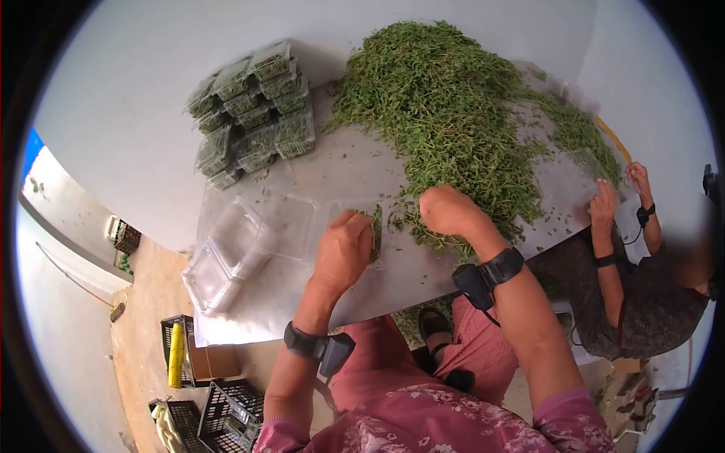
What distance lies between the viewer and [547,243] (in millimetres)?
378

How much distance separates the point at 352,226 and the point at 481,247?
17.4 centimetres

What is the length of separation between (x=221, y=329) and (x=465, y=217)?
50.8 centimetres

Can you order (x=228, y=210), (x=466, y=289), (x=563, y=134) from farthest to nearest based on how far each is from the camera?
(x=563, y=134) > (x=228, y=210) > (x=466, y=289)

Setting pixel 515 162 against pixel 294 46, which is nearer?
pixel 515 162

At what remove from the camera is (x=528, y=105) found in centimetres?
58.6

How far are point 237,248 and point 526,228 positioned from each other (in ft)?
1.960

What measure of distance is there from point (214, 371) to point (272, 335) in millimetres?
1000

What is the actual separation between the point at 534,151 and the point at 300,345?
0.698m

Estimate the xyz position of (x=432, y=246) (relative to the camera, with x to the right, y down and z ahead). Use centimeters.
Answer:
(11.1, 2.3, 40.8)

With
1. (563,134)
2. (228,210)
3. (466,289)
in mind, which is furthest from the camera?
(563,134)

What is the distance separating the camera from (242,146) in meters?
0.549

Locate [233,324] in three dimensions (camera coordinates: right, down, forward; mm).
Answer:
(-286, 190, 393)

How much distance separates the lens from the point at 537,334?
0.229m

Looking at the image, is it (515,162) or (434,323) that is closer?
(515,162)

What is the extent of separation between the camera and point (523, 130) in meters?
0.530

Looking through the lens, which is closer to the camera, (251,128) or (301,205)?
(301,205)

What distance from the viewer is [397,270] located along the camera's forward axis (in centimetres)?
40.5

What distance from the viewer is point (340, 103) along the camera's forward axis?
2.045 feet

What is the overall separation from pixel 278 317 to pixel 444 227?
33.3 centimetres

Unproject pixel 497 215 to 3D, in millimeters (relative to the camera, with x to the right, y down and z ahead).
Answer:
(241, -34, 397)

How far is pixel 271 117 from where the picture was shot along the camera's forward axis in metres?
0.574

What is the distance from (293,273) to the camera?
0.434m
